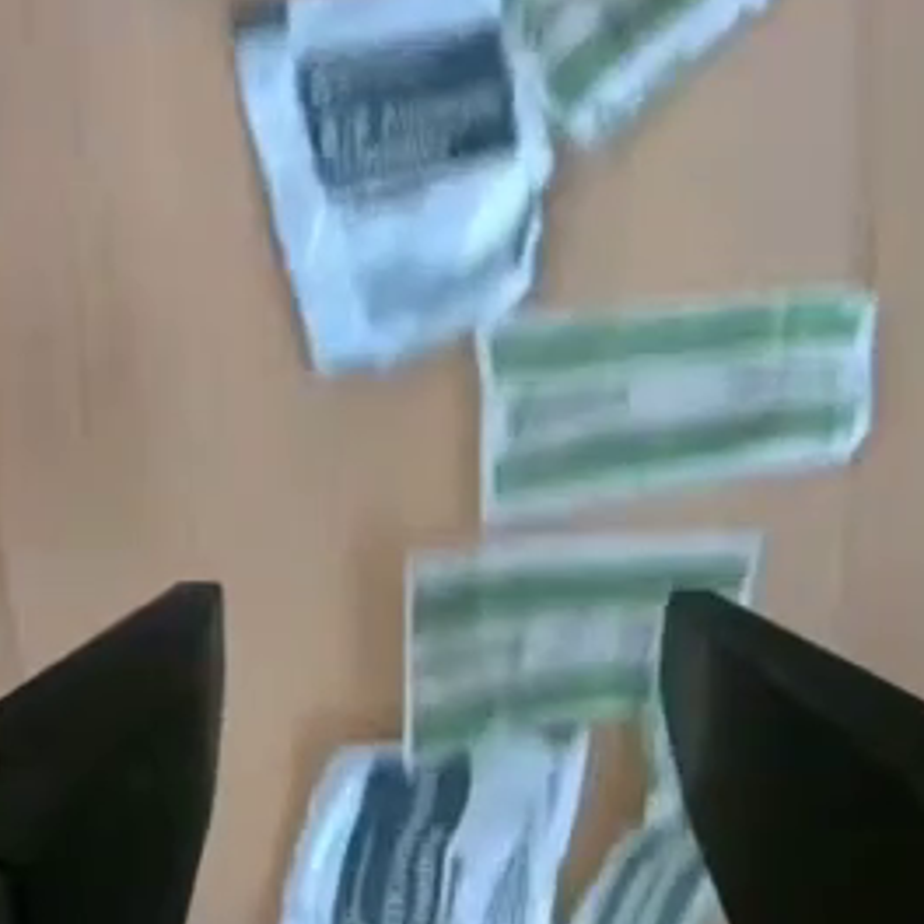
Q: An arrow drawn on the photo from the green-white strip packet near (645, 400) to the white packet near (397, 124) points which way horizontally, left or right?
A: left
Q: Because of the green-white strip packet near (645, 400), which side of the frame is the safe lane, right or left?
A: left
